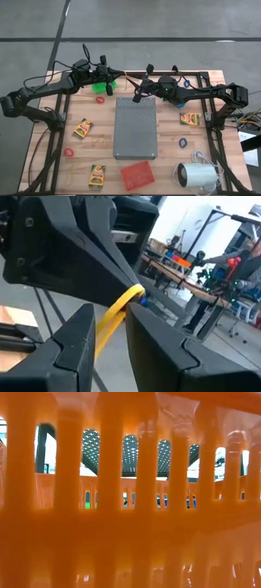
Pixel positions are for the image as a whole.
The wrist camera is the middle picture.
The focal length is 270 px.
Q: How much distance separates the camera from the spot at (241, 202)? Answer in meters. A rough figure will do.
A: It's about 4.92 meters away.
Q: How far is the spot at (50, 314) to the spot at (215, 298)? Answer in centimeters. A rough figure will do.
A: Estimated: 188 centimeters.
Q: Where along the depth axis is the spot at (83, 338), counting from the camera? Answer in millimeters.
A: 74 millimeters from the camera.
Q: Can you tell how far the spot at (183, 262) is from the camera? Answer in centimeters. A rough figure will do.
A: I'd estimate 372 centimeters.
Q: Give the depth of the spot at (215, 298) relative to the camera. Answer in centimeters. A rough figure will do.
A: 327 centimeters or so.
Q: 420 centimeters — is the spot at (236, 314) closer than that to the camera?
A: No.
